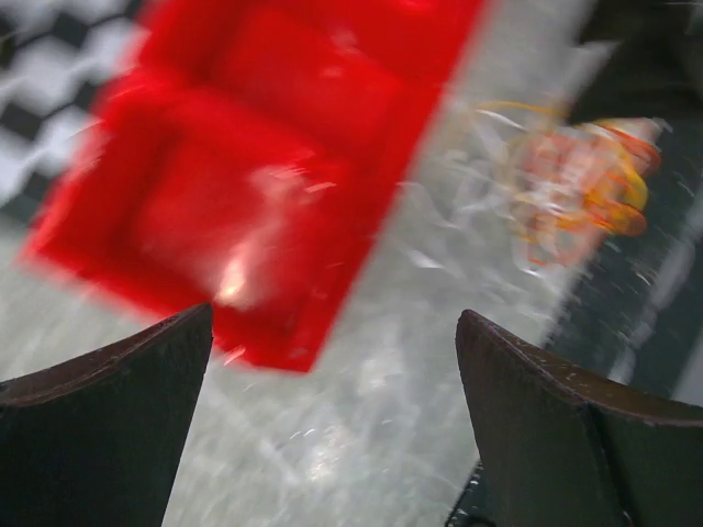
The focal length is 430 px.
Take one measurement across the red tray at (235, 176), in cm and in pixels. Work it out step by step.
True size ≈ 17.5 cm
Opposite edges: (135, 69), (392, 195)
Size in pixels = √((392 − 135)² + (195 − 69)²) = 286 px
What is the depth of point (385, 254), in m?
0.332
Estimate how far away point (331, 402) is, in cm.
32.7
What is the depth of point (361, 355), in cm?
33.0
